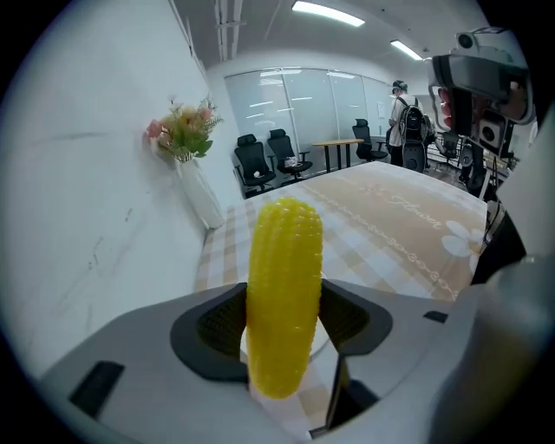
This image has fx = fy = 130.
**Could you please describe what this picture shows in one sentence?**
A gripper holds a yellow corn cob over a table with a patterned cloth, with a vase of flowers by a white wall, and office chairs and a person in the background.

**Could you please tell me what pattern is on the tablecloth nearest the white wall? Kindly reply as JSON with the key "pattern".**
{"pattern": "checkered"}

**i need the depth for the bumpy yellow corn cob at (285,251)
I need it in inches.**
Approx. 3.5 in

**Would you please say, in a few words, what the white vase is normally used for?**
Holding flowers

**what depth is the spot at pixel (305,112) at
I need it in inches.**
Approx. 78.4 in

